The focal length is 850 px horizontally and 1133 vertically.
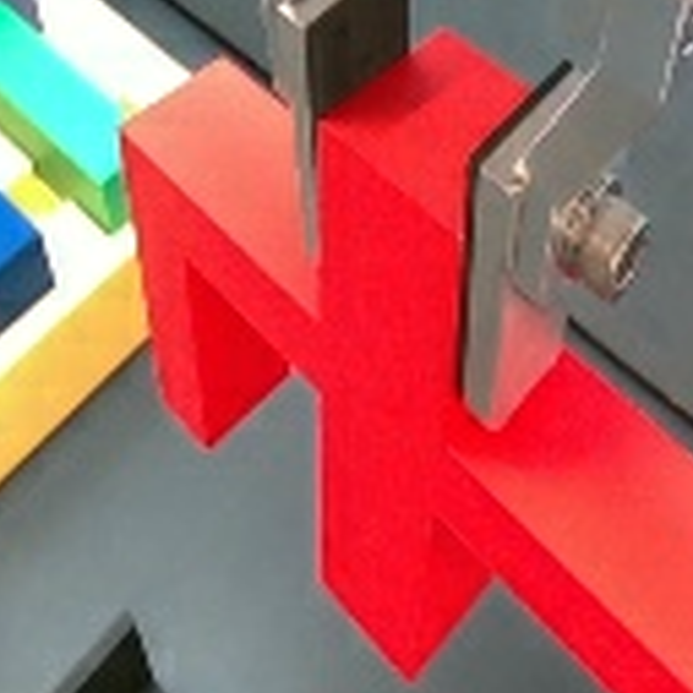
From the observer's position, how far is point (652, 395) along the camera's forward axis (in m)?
0.48

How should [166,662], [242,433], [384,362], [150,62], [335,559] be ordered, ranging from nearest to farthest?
[384,362]
[335,559]
[166,662]
[242,433]
[150,62]

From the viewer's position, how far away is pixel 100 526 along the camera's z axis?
43.3cm

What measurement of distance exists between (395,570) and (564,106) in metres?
0.09

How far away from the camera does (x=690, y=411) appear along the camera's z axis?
466 millimetres

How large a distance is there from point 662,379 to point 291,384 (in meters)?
0.21

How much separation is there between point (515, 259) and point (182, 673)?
0.32 metres

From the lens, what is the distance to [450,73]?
14.6 cm

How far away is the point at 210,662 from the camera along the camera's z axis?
39.6 centimetres

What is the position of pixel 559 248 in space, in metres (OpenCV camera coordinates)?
(0.028, -0.010, 0.114)

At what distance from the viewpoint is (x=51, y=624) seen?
0.41 meters

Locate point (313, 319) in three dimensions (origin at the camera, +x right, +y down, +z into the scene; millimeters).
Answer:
(-6, -3, 161)

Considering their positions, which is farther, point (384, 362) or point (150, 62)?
point (150, 62)

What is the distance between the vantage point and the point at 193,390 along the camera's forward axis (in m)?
0.22

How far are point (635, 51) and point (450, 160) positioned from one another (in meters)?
0.04

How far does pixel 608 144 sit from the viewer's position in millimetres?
110

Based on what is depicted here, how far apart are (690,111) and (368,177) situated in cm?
38.0

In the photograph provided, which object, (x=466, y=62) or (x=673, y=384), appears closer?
(x=466, y=62)

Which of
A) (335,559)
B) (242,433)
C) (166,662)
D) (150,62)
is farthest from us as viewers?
(150,62)

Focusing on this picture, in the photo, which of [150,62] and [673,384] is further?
[150,62]

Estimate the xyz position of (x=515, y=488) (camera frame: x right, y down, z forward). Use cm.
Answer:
(2.8, 1.8, 14.1)

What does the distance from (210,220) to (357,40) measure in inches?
1.99

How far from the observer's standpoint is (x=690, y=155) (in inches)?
18.14
